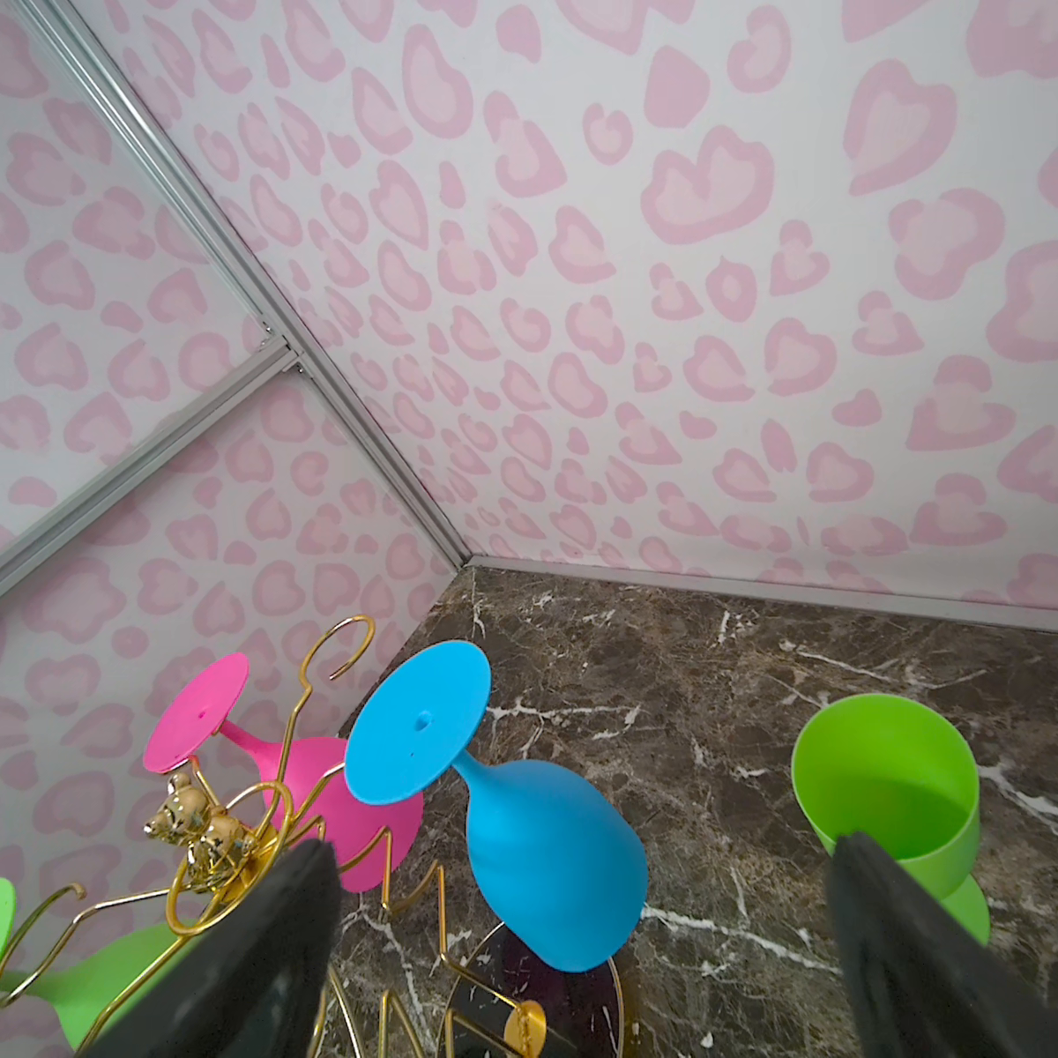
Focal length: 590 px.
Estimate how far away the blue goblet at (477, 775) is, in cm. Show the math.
Real size: about 17.7 cm
Edges: (377, 688), (639, 917)
Size in pixels = sqrt((639 - 377)^2 + (917 - 688)^2) = 348 px
Distance = focal length * real size / size in pixels = 590 * 17.7 / 348 = 30.0 cm
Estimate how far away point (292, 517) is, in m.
0.824
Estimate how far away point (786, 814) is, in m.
0.463
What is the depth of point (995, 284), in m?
0.366
